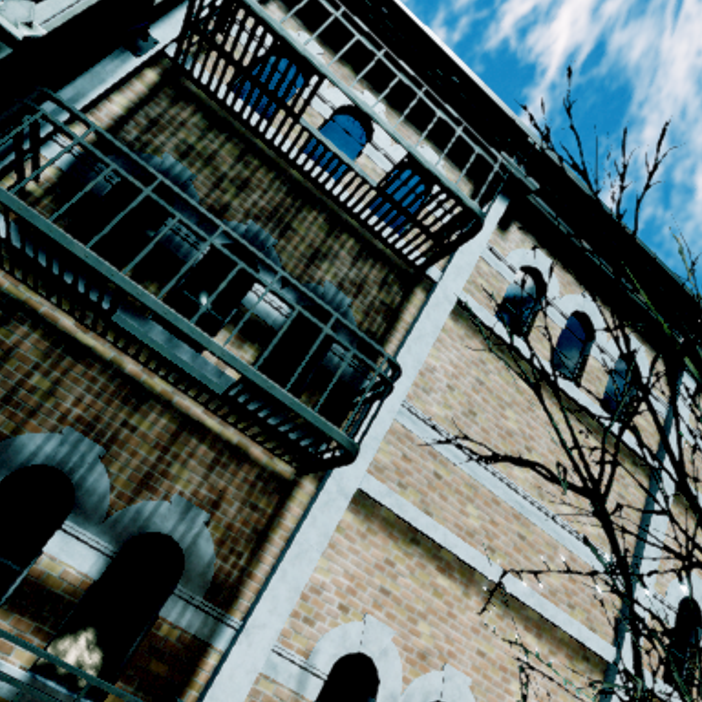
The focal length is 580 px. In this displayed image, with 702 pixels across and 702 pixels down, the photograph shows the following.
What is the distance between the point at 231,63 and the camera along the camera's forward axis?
5.62 m

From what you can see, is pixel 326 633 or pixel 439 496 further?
pixel 439 496

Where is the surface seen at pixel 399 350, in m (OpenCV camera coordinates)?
(0.54, -0.02, 6.25)

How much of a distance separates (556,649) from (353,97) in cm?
601

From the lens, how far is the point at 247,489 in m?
5.33

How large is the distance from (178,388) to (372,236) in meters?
2.71

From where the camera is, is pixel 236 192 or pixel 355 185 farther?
pixel 355 185

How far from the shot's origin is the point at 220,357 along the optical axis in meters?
4.08

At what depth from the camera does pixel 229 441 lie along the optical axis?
5.37 metres

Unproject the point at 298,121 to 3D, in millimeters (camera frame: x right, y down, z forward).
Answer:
(-491, -2263, 5726)

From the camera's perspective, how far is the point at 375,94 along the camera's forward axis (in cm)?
718

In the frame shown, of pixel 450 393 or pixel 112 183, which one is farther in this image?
pixel 450 393

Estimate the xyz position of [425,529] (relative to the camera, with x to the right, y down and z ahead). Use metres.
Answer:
(0.76, 1.76, 5.87)

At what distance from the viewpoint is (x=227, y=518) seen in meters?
5.20

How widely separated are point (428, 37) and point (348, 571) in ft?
21.0

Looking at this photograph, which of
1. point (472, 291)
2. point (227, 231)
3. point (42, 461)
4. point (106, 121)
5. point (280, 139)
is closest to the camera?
point (227, 231)

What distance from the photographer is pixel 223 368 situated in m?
5.52

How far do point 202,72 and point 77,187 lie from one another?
1.71 meters

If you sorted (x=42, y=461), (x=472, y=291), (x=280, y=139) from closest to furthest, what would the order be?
(x=42, y=461)
(x=280, y=139)
(x=472, y=291)

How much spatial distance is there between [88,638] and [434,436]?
3454mm

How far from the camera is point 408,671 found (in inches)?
217

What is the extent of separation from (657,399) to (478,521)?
3.65 metres

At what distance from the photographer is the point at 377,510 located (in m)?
5.79
